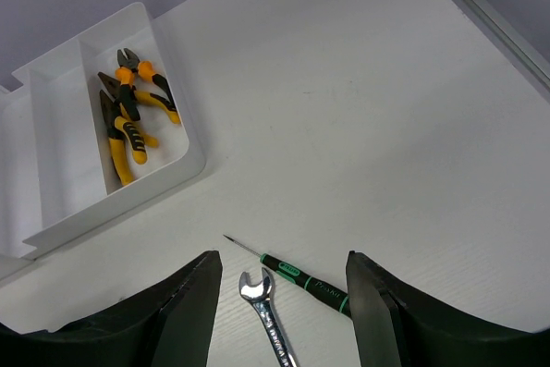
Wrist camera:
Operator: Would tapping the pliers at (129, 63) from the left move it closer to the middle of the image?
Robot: yes
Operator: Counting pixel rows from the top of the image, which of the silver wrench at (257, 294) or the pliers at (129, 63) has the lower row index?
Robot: the pliers
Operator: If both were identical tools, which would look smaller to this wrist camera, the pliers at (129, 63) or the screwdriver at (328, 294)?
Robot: the pliers
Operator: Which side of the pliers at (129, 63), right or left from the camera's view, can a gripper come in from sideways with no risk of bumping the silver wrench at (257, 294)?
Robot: left
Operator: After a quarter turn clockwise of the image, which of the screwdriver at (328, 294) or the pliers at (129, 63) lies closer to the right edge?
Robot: the pliers
